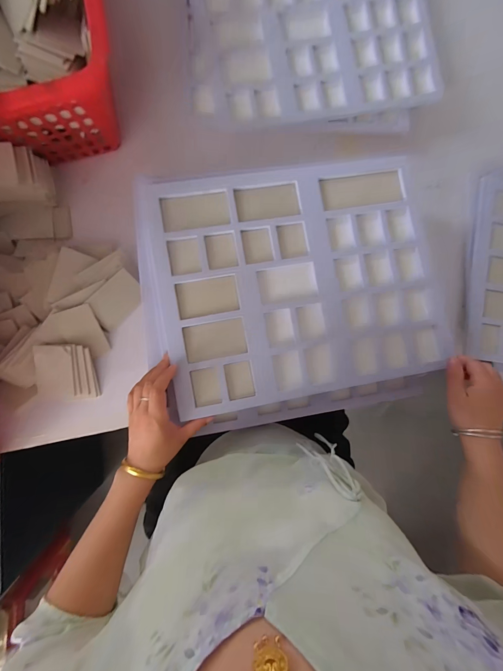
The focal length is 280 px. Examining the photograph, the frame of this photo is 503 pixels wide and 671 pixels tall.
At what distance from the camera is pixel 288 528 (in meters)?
0.248

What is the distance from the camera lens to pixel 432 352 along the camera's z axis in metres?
0.440

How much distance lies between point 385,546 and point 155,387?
0.974 feet

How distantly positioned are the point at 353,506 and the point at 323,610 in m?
0.091

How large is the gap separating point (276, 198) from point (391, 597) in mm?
466

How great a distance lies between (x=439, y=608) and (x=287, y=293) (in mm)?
350

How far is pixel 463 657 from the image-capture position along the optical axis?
17.0cm

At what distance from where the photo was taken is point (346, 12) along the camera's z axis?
0.509 m

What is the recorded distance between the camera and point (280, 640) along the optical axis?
178 millimetres

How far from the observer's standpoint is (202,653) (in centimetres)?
17.2

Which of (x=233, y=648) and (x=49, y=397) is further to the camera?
(x=49, y=397)

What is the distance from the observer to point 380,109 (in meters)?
0.510

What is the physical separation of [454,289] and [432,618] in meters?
0.533

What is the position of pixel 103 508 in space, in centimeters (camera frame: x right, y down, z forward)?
(-19.1, 22.3, 36.1)

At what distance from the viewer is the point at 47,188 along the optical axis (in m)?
0.437

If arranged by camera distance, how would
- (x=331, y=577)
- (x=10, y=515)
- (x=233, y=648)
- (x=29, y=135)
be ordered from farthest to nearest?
(x=10, y=515)
(x=29, y=135)
(x=331, y=577)
(x=233, y=648)

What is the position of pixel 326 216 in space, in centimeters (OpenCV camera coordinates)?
(11.8, -18.8, 43.9)

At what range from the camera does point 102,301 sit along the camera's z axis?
0.464m

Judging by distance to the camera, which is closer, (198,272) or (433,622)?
(433,622)

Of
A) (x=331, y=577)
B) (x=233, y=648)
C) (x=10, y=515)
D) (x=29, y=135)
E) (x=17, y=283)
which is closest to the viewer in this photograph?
(x=233, y=648)

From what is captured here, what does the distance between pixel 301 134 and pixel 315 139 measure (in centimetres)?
2.8

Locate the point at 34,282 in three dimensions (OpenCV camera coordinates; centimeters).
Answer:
(-34.4, -8.4, 44.3)
